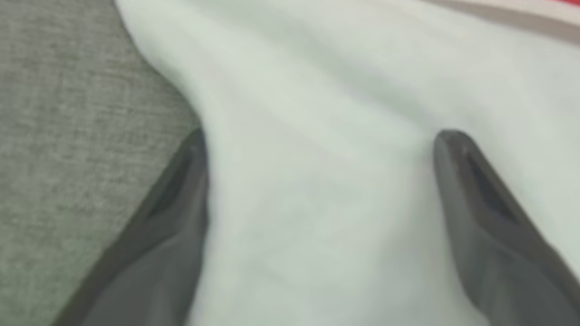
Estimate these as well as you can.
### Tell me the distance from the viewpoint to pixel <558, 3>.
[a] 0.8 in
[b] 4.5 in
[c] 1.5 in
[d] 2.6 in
b

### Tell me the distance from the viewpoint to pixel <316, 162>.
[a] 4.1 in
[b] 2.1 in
a

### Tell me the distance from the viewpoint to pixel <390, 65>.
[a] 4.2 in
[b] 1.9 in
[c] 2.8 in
a

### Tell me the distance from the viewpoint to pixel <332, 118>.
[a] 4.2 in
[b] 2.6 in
a

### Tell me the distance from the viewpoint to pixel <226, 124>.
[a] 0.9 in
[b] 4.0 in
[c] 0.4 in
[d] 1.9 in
b

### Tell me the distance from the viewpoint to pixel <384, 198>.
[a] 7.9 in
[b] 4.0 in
b

